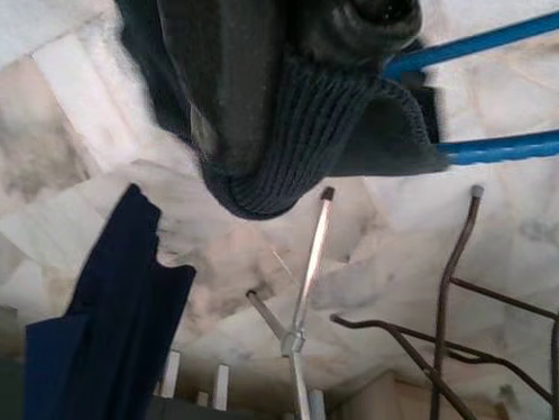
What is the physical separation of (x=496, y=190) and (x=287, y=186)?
3.794ft

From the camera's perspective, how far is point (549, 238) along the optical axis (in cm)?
105.2

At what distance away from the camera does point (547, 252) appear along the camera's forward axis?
103.2 centimetres

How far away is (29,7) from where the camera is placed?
0.827 m

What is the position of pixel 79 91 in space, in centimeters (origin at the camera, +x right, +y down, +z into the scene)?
(-43.0, -25.5, 94.6)

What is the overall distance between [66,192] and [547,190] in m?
1.124

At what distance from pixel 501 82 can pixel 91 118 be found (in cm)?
91.0

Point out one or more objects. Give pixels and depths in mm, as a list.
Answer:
- garment [291, 142]: 73 mm

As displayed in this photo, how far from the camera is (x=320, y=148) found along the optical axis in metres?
0.075

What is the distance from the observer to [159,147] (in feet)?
3.419

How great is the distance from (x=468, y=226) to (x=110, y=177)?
803 mm

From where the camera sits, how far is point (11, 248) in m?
0.894

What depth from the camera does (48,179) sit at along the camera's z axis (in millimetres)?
952

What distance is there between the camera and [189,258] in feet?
3.090

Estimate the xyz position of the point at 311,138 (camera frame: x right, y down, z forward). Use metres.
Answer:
(0.005, -0.011, 0.072)
